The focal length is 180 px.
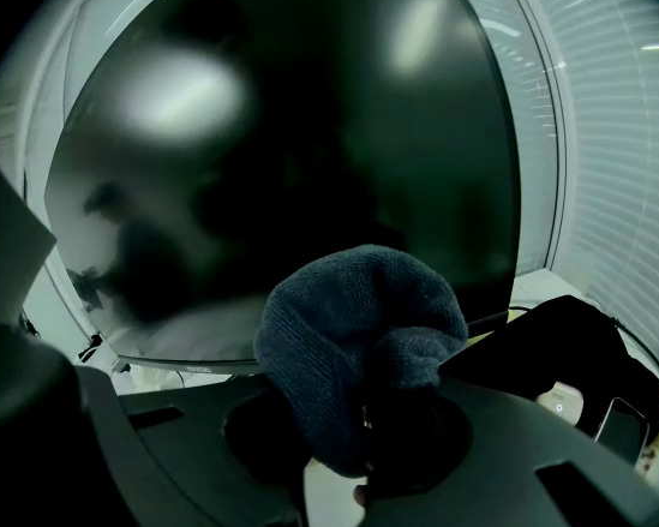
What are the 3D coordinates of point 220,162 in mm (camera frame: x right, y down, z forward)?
(-71, -64, 100)

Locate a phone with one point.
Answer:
(621, 421)

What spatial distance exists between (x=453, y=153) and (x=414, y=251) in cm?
6.7

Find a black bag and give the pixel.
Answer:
(568, 336)

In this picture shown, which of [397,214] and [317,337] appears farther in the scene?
[397,214]

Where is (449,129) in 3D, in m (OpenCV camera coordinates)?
(0.067, -0.080, 0.078)

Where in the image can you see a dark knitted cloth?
(357, 336)

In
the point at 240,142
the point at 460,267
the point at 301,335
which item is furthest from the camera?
the point at 460,267

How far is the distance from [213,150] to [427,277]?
15.1 centimetres

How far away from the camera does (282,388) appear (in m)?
0.07

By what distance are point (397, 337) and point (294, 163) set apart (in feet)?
0.35

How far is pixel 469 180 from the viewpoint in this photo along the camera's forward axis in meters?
0.09

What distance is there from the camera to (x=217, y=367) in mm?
181

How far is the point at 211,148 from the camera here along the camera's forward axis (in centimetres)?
9.9

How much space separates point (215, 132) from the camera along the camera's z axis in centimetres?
9.4

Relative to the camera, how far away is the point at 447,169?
0.290 feet

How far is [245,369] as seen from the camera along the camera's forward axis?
17.1cm

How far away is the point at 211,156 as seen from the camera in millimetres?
101

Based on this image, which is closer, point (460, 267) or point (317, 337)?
point (317, 337)

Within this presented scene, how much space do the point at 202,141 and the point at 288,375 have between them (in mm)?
148
